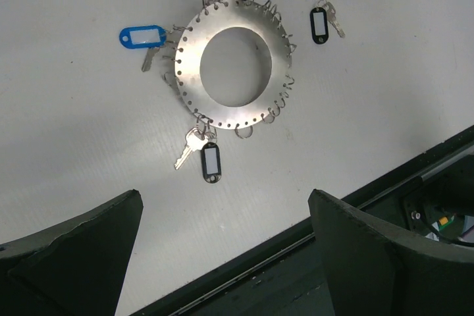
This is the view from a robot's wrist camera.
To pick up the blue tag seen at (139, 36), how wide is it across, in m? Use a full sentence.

For the blue tag seen at (139, 36), the width is 0.022 metres.

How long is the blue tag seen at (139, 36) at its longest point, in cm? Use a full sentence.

Based on the photo, the length of the blue tag seen at (139, 36) is estimated at 4.9 centimetres.

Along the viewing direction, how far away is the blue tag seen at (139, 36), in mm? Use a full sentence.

The blue tag seen at (139, 36) is at a depth of 304 millimetres.

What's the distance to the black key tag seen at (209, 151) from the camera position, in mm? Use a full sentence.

The depth of the black key tag seen at (209, 151) is 337 millimetres.

